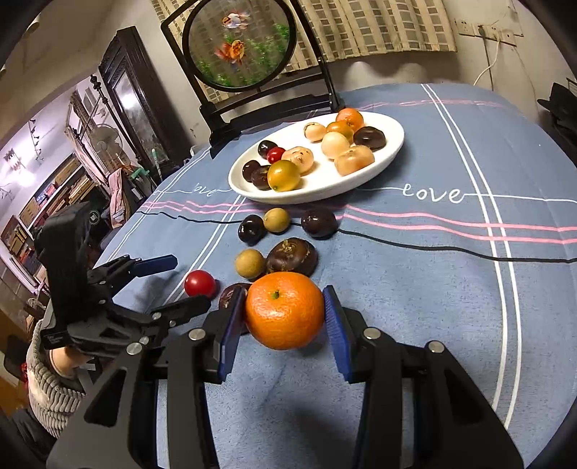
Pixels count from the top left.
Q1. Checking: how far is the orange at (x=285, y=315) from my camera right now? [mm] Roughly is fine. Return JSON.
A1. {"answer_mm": 99}

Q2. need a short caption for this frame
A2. A robot gripper works among colorful round objects on a blue-covered table.

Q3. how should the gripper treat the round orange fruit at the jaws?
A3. Gently, with a light, even squeeze.

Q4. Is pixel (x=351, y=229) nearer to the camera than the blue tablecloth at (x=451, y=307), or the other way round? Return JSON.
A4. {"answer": "blue tablecloth at (x=451, y=307)"}

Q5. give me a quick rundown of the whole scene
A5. A black gripper is at a table with a blue striped cloth, with a round orange fruit at its jaws. Behind it are loose round items in red, brown and yellowish tones, a white dish holding more of them, and a round black-framed goldfish picture on a stand. The left background is a cluttered room, with part of a person in a knit sleeve at the edge.

